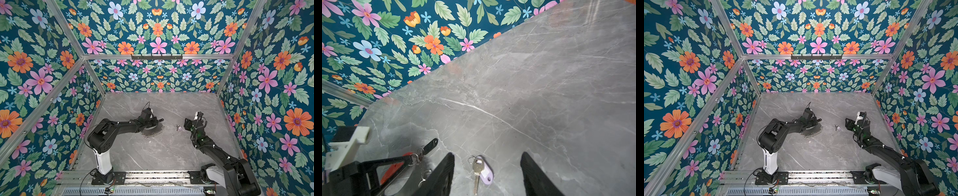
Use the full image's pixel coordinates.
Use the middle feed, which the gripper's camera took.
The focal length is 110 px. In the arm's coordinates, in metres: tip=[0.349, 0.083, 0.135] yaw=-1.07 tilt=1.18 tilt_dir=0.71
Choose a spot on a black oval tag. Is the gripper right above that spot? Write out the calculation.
Black oval tag: pixel (431, 146)
Where the gripper would land: (519, 170)
Gap right in the image ≈ -0.215 m
Gap up in the image ≈ 0.059 m
Image right, in the arm's axes = (cos(yaw), sin(yaw)) = (cos(-1.07), sin(-1.07)) = (0.480, -0.877)
Image up, in the arm's axes = (-sin(yaw), cos(yaw)) = (0.877, 0.480)
Move = gap right × image right + gap up × image up = -0.215 × (0.480, -0.877) + 0.059 × (0.877, 0.480) = (-0.051, 0.217) m
New position = tip + move = (0.349, 0.083) + (-0.051, 0.217) = (0.298, 0.300) m
Length of the move = √((-0.051)² + 0.217²) = 0.223 m
Lined up (within 0.02 m)? 0.223 ≥ 0.02, so no
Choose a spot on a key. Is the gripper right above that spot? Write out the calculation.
Key: pixel (478, 169)
Where the gripper would land: (519, 170)
Gap right in the image ≈ -0.073 m
Gap up in the image ≈ 0.004 m
Image right, in the arm's axes = (cos(yaw), sin(yaw)) = (cos(-1.07), sin(-1.07)) = (0.480, -0.877)
Image up, in the arm's axes = (-sin(yaw), cos(yaw)) = (0.877, 0.480)
Move = gap right × image right + gap up × image up = -0.073 × (0.480, -0.877) + 0.004 × (0.877, 0.480) = (-0.032, 0.066) m
New position = tip + move = (0.349, 0.083) + (-0.032, 0.066) = (0.317, 0.149) m
Length of the move = √((-0.032)² + 0.066²) = 0.073 m
Lined up (within 0.02 m)? 0.073 ≥ 0.02, so no
